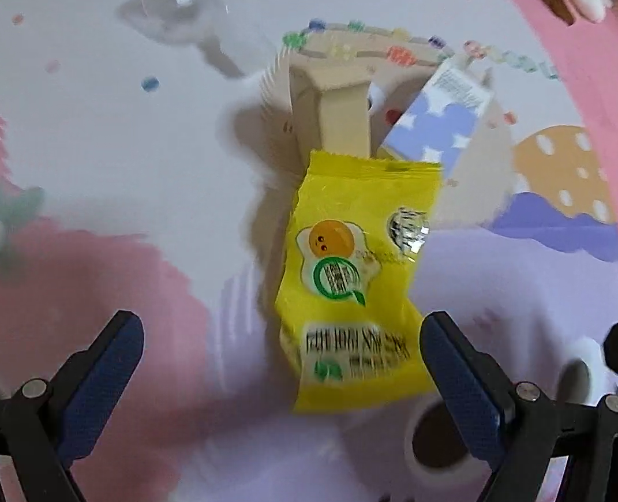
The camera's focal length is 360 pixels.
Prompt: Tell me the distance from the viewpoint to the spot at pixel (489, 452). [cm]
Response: About 6.7 cm

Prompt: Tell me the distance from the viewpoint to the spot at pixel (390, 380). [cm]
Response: About 13.6 cm

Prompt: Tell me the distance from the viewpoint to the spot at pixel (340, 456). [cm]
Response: About 14.5 cm

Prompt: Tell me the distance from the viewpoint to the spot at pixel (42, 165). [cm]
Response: About 16.0 cm

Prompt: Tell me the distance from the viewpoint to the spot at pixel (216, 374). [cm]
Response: About 14.8 cm

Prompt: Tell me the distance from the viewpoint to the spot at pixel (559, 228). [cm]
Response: About 19.8 cm

